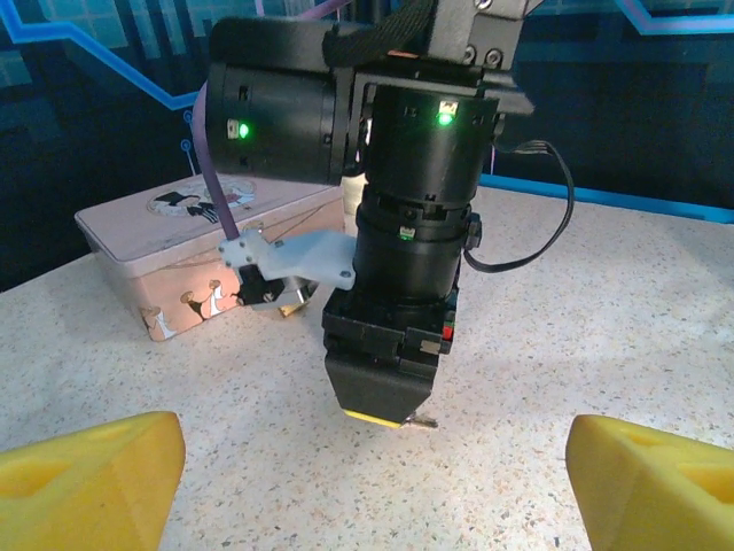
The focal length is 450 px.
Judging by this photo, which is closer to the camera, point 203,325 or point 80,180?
point 203,325

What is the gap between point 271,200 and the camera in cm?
46.5

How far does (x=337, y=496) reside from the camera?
27.3 cm

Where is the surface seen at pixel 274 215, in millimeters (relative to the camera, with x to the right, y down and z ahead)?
(-92, -59, 444)

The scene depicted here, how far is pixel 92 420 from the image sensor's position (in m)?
0.338

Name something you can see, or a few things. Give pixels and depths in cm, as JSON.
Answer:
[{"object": "pink box", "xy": [138, 235], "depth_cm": 41.2}, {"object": "padlock", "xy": [294, 301], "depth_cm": 25.9}]

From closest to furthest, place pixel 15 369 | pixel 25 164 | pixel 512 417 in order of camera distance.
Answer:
pixel 512 417, pixel 15 369, pixel 25 164

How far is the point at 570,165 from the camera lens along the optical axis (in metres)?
0.675

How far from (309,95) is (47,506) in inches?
6.40

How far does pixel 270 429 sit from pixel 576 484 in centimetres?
26.5

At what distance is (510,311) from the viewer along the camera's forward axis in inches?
16.44

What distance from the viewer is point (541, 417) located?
0.312 meters

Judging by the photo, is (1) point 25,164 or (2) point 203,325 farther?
(1) point 25,164

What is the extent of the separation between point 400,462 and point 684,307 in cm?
30.6

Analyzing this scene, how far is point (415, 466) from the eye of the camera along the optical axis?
0.287 m

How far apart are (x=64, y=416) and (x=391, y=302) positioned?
29.0 centimetres

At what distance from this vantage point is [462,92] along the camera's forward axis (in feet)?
0.579

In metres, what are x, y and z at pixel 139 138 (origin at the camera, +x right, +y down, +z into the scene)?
(-0.323, -0.194, 0.629)
